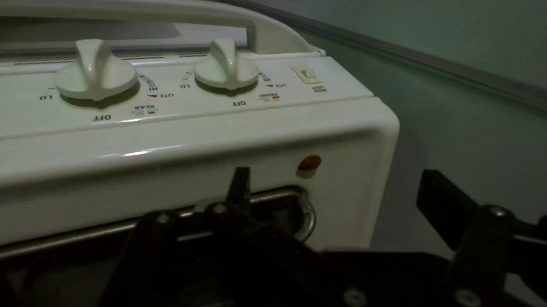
Pick the nearer of the point at x=504, y=131 and the point at x=179, y=50.
the point at x=504, y=131
The grate at x=273, y=195 or the point at x=33, y=229: which one is nearer the camera?
the point at x=33, y=229
How much extra distance from the camera does the point at x=420, y=114 have compared with the point at x=30, y=254, in mm?
84 millimeters
